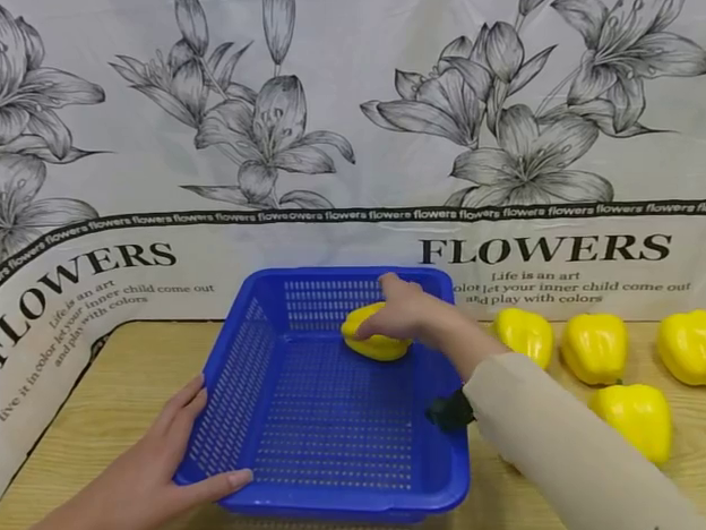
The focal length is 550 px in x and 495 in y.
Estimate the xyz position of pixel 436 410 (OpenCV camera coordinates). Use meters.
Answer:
(0.072, 0.140, 0.479)

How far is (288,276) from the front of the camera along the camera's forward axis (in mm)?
725

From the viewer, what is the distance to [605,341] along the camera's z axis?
2.044 ft

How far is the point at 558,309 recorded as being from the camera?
732mm

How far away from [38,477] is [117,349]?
0.705 feet

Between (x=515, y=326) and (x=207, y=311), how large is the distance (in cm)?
42.4

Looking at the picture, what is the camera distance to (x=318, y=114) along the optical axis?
0.590 meters

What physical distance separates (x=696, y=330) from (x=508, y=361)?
33.7cm

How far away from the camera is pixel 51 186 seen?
0.636m

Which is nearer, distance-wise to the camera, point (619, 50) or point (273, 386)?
point (619, 50)

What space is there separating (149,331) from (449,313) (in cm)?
50.3

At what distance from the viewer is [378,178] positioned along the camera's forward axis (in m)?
0.630

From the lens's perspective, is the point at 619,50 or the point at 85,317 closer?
the point at 619,50

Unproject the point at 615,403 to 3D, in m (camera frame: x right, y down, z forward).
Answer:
(0.263, 0.154, 0.553)

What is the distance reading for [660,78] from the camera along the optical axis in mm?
536

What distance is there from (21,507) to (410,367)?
17.62 inches

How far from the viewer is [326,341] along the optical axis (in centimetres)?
73.3

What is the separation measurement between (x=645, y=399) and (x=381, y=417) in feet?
0.896

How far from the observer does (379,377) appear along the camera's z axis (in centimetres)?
67.2

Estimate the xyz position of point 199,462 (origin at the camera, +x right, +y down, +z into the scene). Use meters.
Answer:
(-0.144, 0.204, 0.514)
